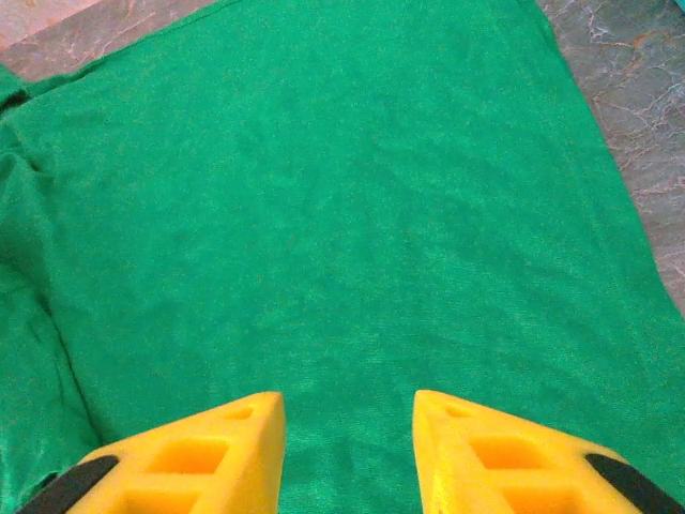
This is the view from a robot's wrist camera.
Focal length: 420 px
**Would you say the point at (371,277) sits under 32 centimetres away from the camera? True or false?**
True.

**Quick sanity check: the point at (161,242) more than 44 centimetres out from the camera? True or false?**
False.

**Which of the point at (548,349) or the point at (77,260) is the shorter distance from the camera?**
The point at (548,349).

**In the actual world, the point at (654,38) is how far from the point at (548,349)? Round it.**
Roughly 17 centimetres.

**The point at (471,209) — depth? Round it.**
Roughly 22 centimetres.

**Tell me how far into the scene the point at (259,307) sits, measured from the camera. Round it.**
Roughly 23 centimetres.

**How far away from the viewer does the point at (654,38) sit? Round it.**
Roughly 21 centimetres.

